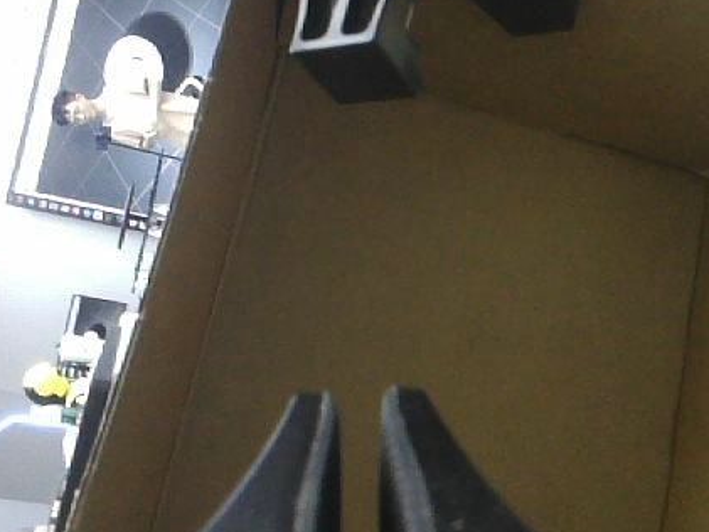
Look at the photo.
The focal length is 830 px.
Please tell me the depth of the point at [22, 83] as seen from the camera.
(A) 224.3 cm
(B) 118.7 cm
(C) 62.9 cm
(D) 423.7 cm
(D)
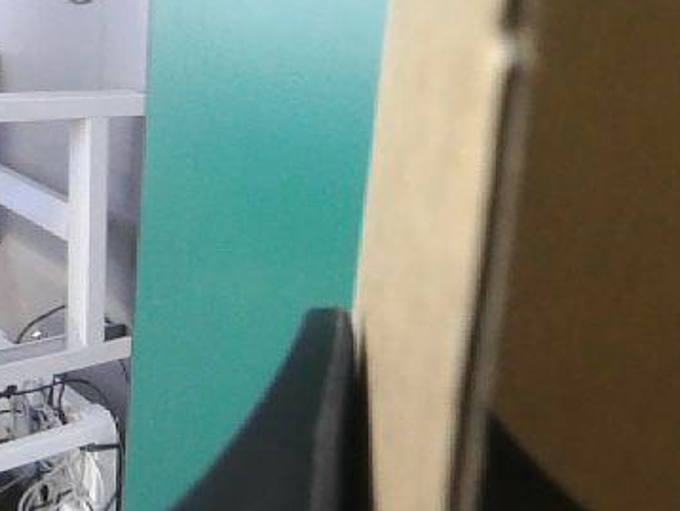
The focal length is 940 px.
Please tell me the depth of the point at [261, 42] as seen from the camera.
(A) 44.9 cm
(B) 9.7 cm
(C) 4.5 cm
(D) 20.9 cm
(A)
